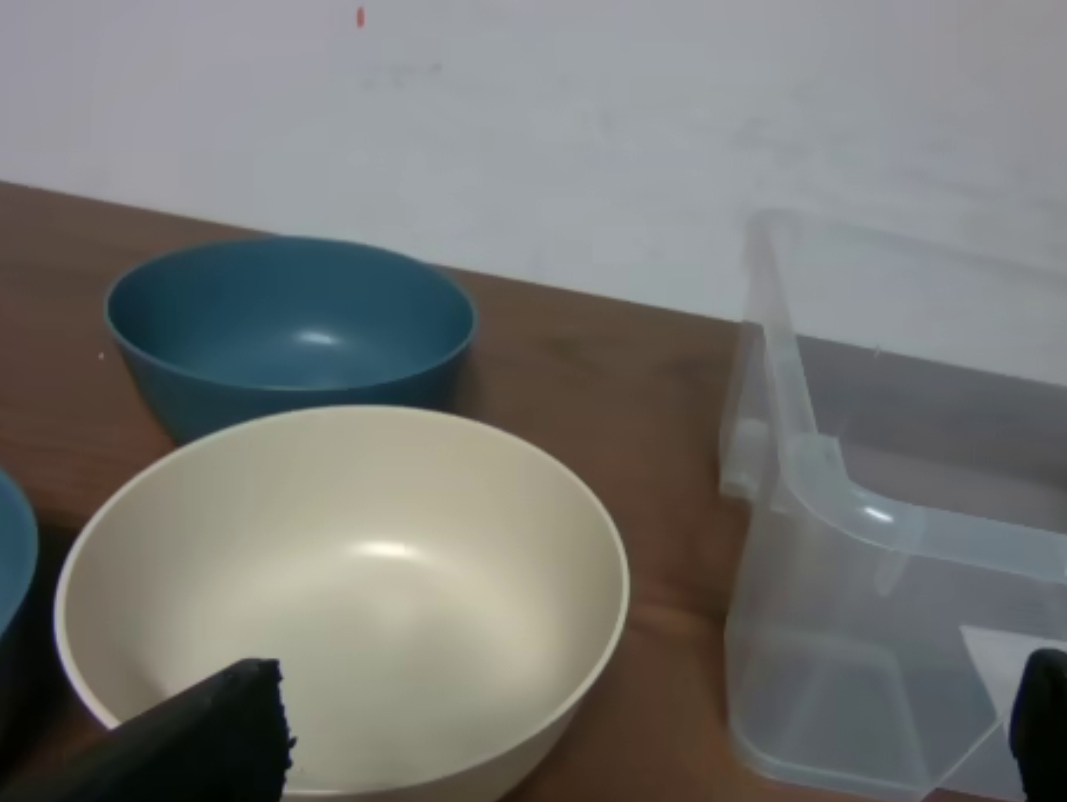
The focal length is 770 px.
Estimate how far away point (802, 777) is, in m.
0.271
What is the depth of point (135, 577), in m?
0.243
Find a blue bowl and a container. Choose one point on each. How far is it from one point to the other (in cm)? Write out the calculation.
Blue bowl: pixel (266, 325), depth ≈ 43.1 cm
Container: pixel (955, 377), depth ≈ 45.4 cm
Offset in the image plane ≈ 40.1 cm
Depth offset = 45.4 - 43.1 = 2.3 cm
Distance = √(offset in the image plane² + depth offset²) = √(40.1² + 2.3²) = 40.2 cm
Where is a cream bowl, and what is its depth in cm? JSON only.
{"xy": [360, 542], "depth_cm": 31.7}
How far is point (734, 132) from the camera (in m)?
0.572
